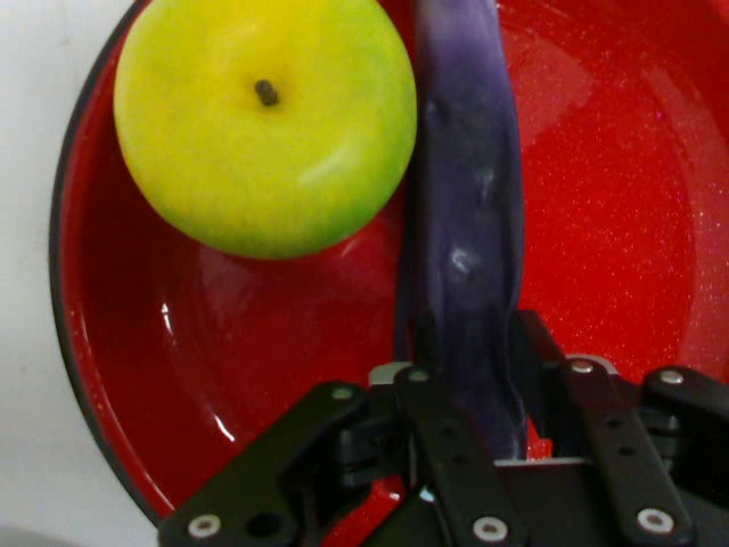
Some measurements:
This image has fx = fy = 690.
What is the depth value of the spot at [240, 94] in mm? -> 172 millimetres.
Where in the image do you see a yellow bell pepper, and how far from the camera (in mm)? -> I can't see the yellow bell pepper here.
In this image, which is closer: the spot at [1, 174] or the green-yellow apple @ [264, 121]? -> the green-yellow apple @ [264, 121]
Where in the image can you see the glossy purple plastic eggplant? -> [461, 227]
Which sits in front relative to the camera, the spot at [576, 396] or the spot at [117, 427]? -> The spot at [576, 396] is closest.
